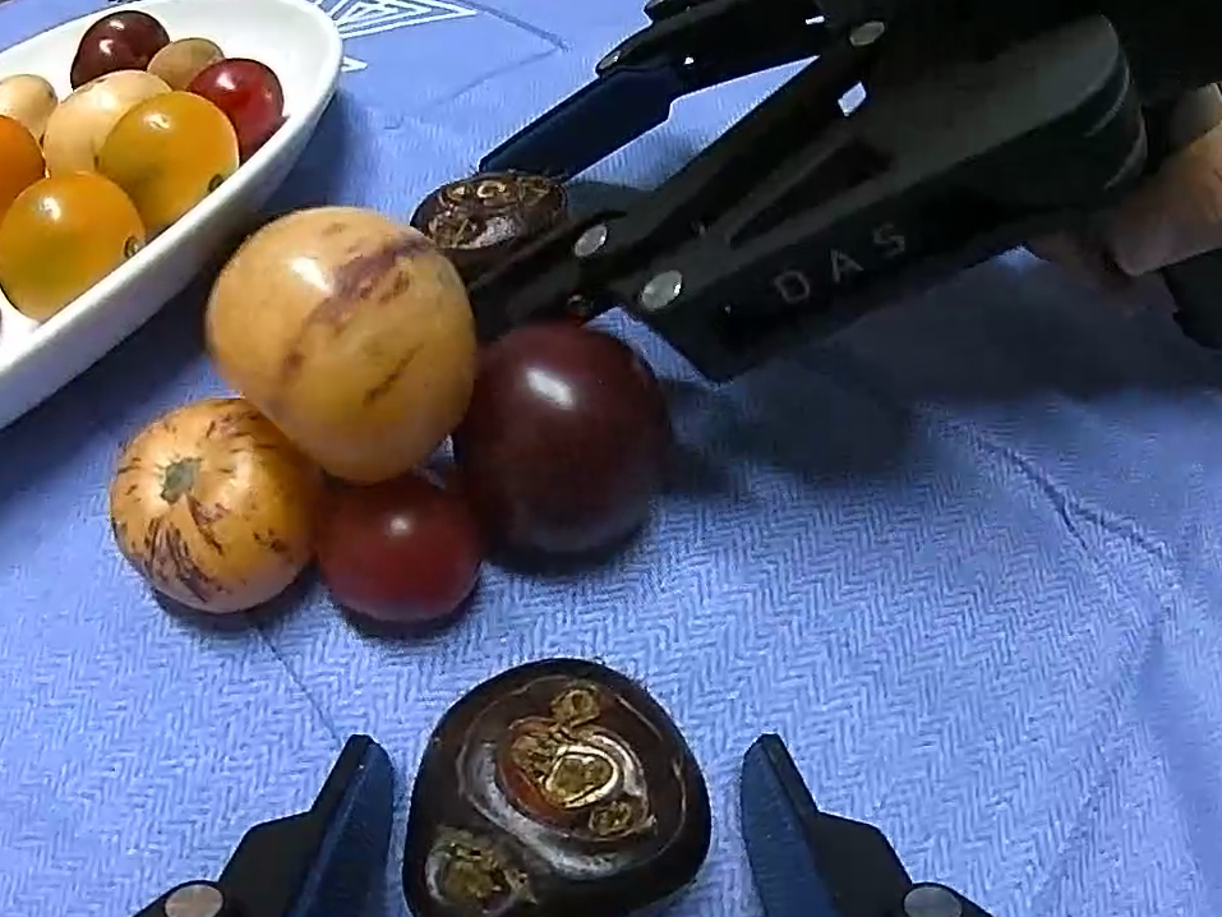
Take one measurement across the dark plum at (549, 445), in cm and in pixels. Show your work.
Real size ≈ 3.5 cm
Edge pixels: (456, 460), (672, 427)
Size in the image = √((672 - 456)² + (460 - 427)²) = 219 px
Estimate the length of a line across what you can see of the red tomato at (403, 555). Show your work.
Real size ≈ 2.8 cm
Edge pixels: (317, 568), (482, 545)
Size in the image = √((482 - 317)² + (568 - 545)²) = 167 px
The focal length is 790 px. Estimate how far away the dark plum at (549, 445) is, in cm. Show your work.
Depth = focal length × real size / size in the image = 790 × 3.5 / 219 = 12.6 cm
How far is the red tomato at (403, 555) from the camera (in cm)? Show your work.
Depth = focal length × real size / size in the image = 790 × 2.8 / 167 = 13.2 cm
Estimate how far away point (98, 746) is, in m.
0.12
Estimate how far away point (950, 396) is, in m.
0.17
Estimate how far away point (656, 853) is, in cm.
9.9
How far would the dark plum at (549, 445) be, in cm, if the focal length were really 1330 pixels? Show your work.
Depth = focal length × real size / size in the image = 1330 × 3.5 / 219 = 21.3 cm
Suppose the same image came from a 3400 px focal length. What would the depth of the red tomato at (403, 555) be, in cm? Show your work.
Depth = focal length × real size / size in the image = 3400 × 2.8 / 167 = 57.0 cm
